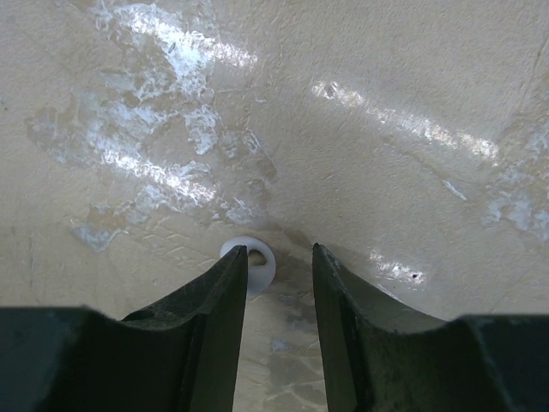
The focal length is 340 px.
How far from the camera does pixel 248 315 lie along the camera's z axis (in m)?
0.17

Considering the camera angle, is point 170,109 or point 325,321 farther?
point 170,109

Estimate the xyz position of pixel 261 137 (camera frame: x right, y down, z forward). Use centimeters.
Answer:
(-0.9, -3.3, 15.1)

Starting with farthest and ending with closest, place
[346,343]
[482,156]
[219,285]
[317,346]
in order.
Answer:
[317,346], [482,156], [219,285], [346,343]

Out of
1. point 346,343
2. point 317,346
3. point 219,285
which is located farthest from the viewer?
point 317,346

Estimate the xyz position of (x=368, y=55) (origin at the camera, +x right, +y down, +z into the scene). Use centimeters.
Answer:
(3.6, -6.4, 13.7)

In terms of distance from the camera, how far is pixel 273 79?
0.474 ft

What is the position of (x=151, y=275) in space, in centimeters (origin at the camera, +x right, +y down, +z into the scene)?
(-6.7, 3.3, 17.3)

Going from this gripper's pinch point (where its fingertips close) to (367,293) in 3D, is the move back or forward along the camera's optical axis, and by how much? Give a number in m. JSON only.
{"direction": "back", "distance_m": 0.060}

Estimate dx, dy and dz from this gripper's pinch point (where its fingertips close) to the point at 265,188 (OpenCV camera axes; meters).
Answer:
(-0.006, -0.028, 0.006)

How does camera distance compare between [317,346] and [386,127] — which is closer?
[386,127]

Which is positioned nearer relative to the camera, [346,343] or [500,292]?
[346,343]

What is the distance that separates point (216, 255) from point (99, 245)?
0.208ft

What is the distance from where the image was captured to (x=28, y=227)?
17.8cm

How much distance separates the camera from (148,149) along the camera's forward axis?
159mm

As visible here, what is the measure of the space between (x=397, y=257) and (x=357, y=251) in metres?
0.02

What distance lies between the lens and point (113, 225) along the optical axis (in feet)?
0.56

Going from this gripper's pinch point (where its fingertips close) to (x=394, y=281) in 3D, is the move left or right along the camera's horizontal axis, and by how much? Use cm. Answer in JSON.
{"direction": "right", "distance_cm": 5.4}

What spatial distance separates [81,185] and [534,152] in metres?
0.21

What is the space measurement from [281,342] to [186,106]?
124 millimetres

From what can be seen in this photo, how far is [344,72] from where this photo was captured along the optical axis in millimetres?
140

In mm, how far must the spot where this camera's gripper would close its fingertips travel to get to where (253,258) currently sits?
19

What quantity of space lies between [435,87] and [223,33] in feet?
0.30

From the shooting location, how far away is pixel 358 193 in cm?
15.0

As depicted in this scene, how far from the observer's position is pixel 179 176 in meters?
0.16

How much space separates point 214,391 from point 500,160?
0.14 metres

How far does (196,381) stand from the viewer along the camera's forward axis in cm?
6.4
